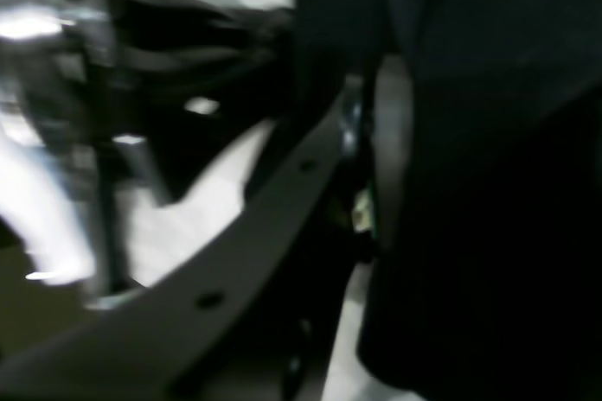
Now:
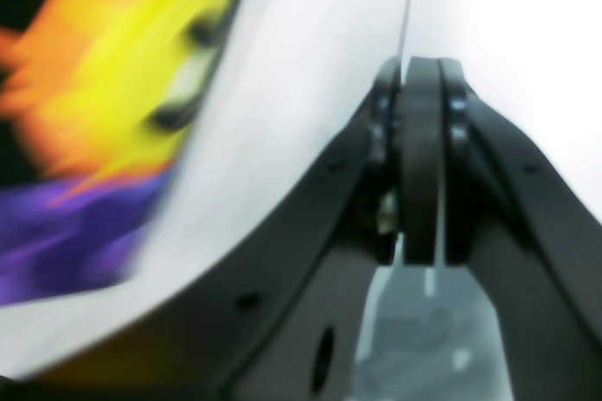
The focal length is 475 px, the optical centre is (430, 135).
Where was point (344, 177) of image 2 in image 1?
on the gripper
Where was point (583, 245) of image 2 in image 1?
on the gripper
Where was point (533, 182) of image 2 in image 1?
on the gripper
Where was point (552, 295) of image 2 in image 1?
on the gripper
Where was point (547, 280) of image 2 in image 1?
on the gripper
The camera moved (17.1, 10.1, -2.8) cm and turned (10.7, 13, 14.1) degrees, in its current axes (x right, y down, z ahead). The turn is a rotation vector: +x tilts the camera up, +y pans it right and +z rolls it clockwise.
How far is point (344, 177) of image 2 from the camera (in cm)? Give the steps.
Same point in image 1: it moves with the camera, so can't triangulate
Estimated depth ≈ 8.3 cm
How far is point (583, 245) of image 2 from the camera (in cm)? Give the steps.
Same point in image 1: it moves with the camera, so can't triangulate
Estimated depth ≈ 6.8 cm
